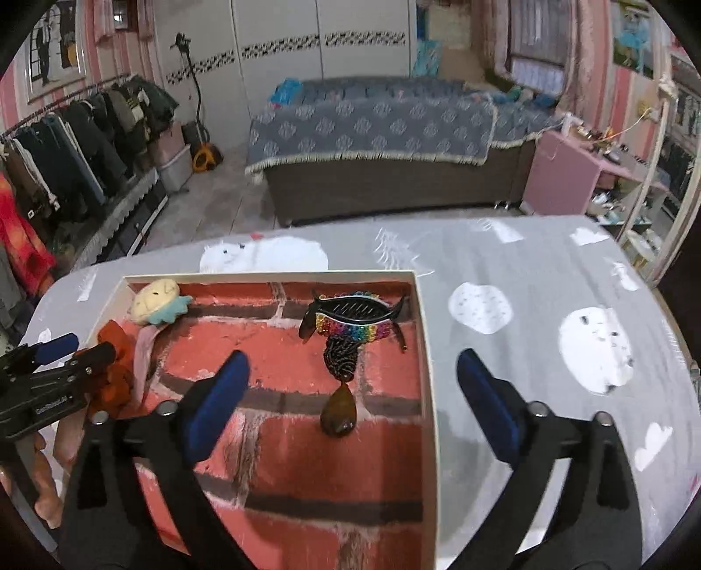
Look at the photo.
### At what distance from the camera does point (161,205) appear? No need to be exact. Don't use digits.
One hundred ninety-three centimetres

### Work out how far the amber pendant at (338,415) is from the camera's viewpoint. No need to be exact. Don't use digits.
Sixteen centimetres

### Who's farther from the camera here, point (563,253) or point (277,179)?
Point (277,179)

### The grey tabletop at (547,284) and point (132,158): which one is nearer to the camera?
The grey tabletop at (547,284)

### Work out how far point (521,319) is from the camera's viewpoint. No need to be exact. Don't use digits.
Twenty centimetres

